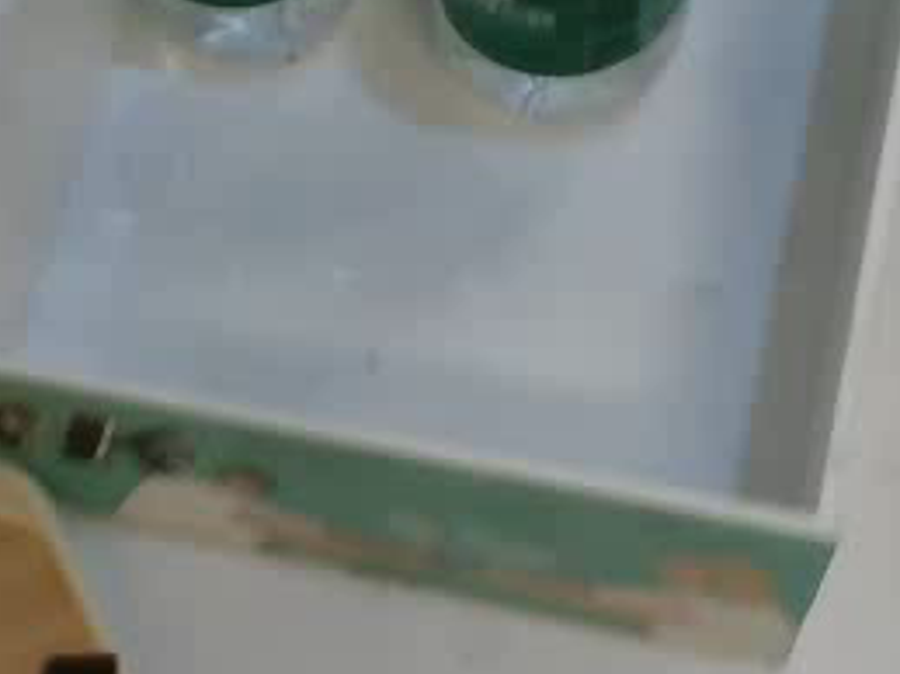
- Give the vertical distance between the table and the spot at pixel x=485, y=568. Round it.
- 2 cm
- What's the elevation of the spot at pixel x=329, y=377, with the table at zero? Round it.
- 0 cm
